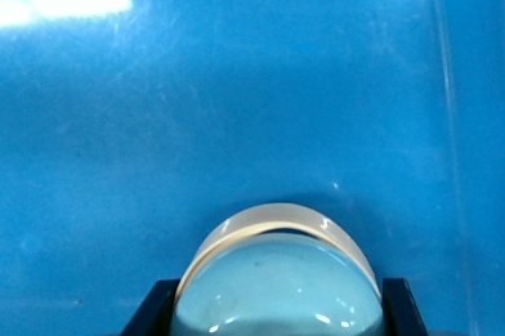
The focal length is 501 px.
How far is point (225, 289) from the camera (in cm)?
12.2
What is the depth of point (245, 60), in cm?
15.4
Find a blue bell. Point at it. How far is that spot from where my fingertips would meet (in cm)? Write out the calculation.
Where the fingertips would meet: at (280, 299), depth ≈ 16.4 cm
Blue bell: at (278, 323), depth ≈ 11.8 cm
Forward = object depth - fingertip depth = 11.8 - 16.4 = -4.6 cm
Right of the fingertips ≈ 0.3 cm
Down from the fingertips ≈ -1.1 cm
Distance = √(forward² + right² + down²) = √((-4.6)² + 0.3² + (-1.1)²) = 4.7 cm
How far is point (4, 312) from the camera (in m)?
0.17
